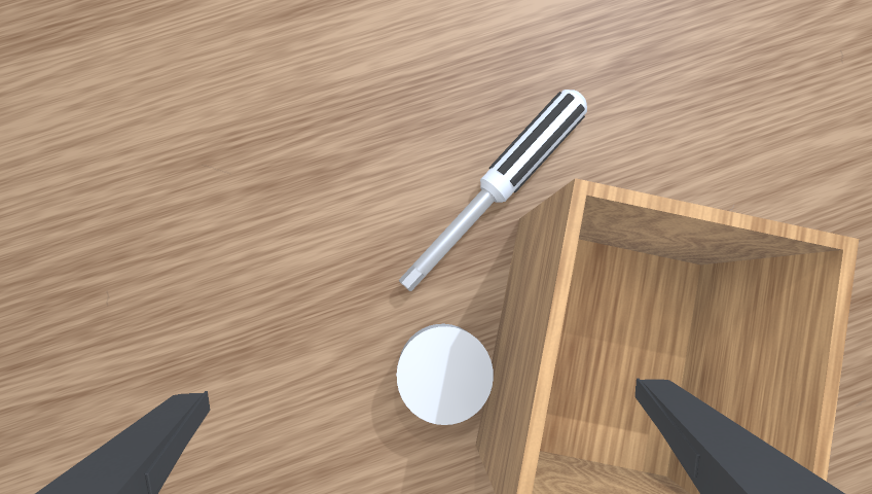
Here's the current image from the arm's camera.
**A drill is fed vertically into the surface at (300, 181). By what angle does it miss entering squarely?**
Roughly 0 deg

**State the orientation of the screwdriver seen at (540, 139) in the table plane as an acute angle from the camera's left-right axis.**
Roughly 47 deg

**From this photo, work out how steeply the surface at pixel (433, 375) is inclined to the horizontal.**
Roughly 0 deg

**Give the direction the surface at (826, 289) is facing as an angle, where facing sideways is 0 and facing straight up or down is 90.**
Roughly 0 deg

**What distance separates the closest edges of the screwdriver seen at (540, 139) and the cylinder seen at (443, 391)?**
Roughly 19 mm

